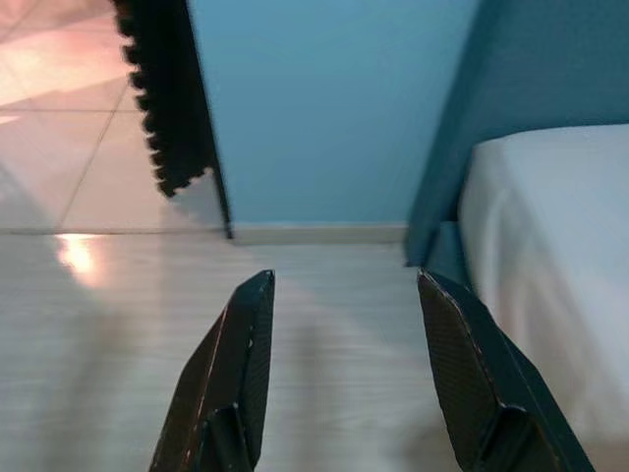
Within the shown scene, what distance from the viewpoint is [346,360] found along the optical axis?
2.698 feet

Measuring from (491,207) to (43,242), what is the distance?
0.979m

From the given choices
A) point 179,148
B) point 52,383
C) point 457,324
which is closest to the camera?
point 457,324

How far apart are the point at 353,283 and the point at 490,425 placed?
2.808 feet

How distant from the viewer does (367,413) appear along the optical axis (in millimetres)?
776

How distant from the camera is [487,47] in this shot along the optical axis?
0.535 metres

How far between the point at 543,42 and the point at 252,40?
1.315 feet

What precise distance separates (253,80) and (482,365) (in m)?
0.660

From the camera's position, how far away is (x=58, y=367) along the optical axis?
809mm

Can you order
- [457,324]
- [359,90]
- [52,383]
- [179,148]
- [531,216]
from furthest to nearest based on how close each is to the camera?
[179,148], [52,383], [359,90], [531,216], [457,324]

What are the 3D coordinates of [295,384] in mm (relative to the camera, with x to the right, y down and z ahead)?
(-38, 295, 795)

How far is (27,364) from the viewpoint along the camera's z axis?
812 mm

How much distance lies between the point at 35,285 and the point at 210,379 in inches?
40.20

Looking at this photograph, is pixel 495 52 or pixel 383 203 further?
pixel 383 203

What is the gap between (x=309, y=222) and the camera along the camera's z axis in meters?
0.932

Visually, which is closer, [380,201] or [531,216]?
[531,216]

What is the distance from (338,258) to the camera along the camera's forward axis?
0.962m

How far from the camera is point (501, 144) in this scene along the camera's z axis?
1.998 feet

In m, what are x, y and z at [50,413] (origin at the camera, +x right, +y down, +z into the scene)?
(-0.504, 0.340, 0.775)

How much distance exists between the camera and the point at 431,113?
0.717 meters

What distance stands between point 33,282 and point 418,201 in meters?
0.860

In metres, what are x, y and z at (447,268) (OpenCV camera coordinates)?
(0.240, 0.062, 0.731)
